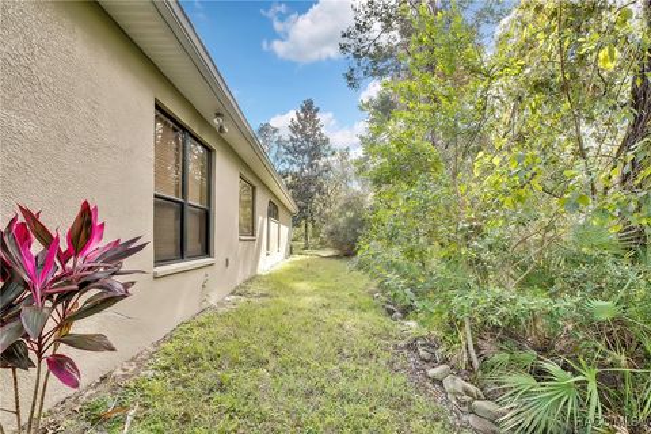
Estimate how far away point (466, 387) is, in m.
2.736
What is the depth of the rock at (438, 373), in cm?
300.3
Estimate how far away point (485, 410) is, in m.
2.463
